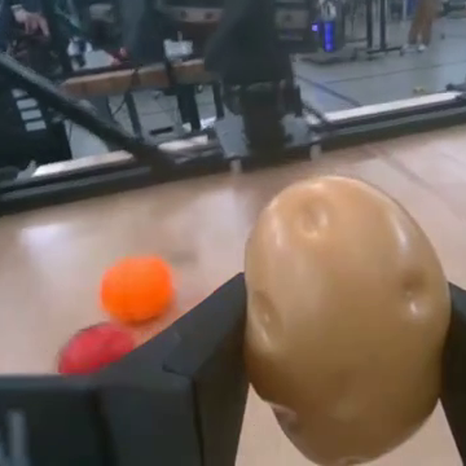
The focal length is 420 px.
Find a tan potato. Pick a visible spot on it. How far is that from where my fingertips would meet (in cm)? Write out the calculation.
Where the fingertips would meet: at (336, 303), depth ≈ 10.9 cm
Tan potato: at (350, 310), depth ≈ 7.4 cm
Forward = object depth - fingertip depth = 7.4 - 10.9 = -3.5 cm
Right of the fingertips ≈ -0.1 cm
Down from the fingertips ≈ -0.5 cm
Straight-line distance = √(forward² + right² + down²) = √((-3.5)² + (-0.1)² + (-0.5)²) = 3.5 cm
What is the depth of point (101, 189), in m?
0.530
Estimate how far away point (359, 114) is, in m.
0.673
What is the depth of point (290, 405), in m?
0.078
